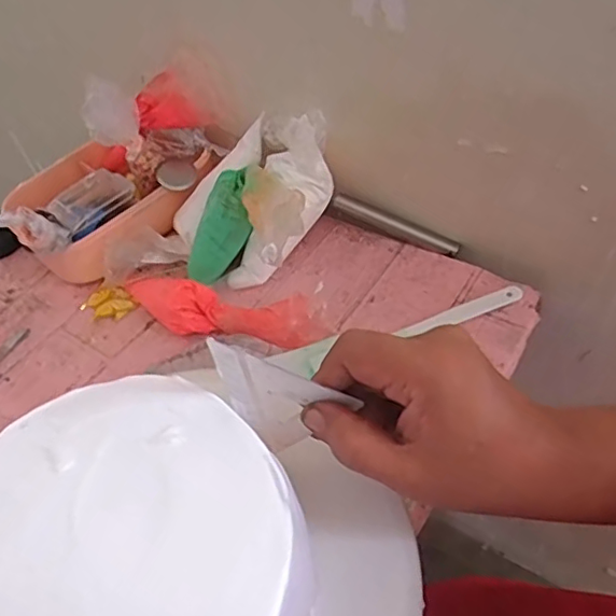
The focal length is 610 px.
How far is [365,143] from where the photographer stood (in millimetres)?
542

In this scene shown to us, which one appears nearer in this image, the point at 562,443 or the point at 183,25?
the point at 562,443

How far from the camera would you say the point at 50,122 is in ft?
2.840

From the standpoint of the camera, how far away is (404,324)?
51.4 centimetres

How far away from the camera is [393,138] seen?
1.710 ft

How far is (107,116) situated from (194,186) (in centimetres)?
11.0

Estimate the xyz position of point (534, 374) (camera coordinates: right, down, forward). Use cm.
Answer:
(23.6, 6.9, 63.3)

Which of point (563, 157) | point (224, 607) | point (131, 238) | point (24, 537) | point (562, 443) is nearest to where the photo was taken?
point (224, 607)

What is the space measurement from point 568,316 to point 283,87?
13.13 inches

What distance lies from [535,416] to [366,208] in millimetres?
349

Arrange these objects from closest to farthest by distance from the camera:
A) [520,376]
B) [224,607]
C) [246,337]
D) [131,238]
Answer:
[224,607]
[246,337]
[131,238]
[520,376]

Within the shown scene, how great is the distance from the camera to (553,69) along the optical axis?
1.334 feet

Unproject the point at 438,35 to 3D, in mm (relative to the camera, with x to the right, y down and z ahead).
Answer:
(93, -194, 432)

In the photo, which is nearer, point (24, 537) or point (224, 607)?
point (224, 607)

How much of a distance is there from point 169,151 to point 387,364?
46.2cm

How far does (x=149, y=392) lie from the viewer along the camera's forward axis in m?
0.278

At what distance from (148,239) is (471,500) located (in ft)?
1.398

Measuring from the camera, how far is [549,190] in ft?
1.544

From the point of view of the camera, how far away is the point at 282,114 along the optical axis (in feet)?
1.867

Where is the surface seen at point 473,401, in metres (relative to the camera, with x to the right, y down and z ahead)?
(0.068, 0.038, 0.249)

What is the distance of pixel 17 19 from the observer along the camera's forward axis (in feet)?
2.299

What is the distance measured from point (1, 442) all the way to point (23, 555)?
0.192 feet
